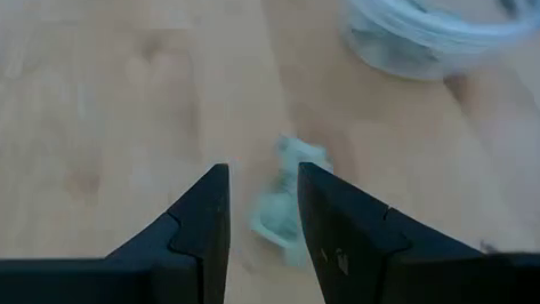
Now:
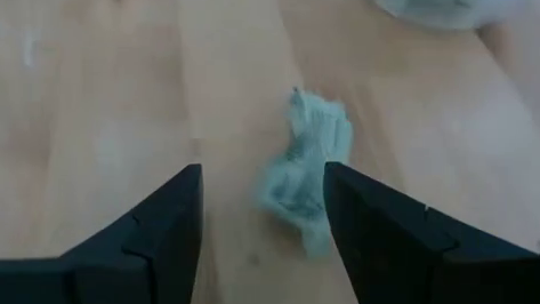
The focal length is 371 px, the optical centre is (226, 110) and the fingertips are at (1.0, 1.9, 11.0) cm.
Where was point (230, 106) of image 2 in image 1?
[233, 148]
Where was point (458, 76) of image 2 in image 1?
[425, 121]
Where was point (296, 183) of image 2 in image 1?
[281, 212]
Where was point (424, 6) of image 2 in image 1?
[401, 61]
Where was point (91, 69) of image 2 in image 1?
[127, 116]
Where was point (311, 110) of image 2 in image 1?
[297, 153]
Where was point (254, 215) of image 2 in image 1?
[247, 236]
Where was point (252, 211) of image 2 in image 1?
[246, 233]
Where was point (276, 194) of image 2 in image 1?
[265, 221]
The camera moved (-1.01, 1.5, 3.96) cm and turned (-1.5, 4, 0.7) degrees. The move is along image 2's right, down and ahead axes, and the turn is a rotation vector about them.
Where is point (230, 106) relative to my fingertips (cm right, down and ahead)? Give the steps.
Match in image 1: (233, 148)
Lens distortion: small
With the camera's turn undone = (233, 148) rotated by (1.5, -4, -0.7) degrees = (207, 138)
Shift in y = 138 − 106 = 32 px
Pixels from centre = 138 − 110 = 28 px
Depth = (focal length × move down − pixels from centre × move ahead) / shift = (371 × 1.5 − 28 × 3.96) / 32 = (556.5 − 110.88) / 32 = 445.62 / 32 = 13.9 cm
Right of the camera = (x − centre x) × depth / focal length = (230 − 226) × 13.9 / 371 = 0.1 cm
Down from the camera = (y − centre y) × depth / focal length = (106 − 110) × 13.9 / 371 = -0.1 cm
From the fingertips = (right, down, depth) − fingertips = (0.1, -0.1, 13.9) − (1.0, 1.9, 11.0) = (-0.9, -2.0, 2.9) cm
Between the fingers? no
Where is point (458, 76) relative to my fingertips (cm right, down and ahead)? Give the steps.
Match in image 1: (425, 121)
Lens distortion: small
With the camera's turn undone = (425, 121) rotated by (1.5, -4, -0.7) degrees = (393, 109)
Shift in x = 393 − 458 = -65 px
Pixels from centre = 393 − 226 = 167 px
Depth = (focal length × move right − pixels from centre × move ahead) / shift = (371 × (-1.01) − 167 × 3.96) / (-65) = (-374.71 − 661.32) / (-65) = -1036.03 / (-65) = 15.9 cm
Right of the camera = (x − centre x) × depth / focal length = (458 − 226) × 15.9 / 371 = 9.9 cm
Down from the camera = (y − centre y) × depth / focal length = (76 − 110) × 15.9 / 371 = -1.5 cm
From the fingertips = (right, down, depth) − fingertips = (9.9, -1.5, 15.9) − (1.0, 1.9, 11.0) = (8.9, -3.4, 4.9) cm
Between the fingers? no
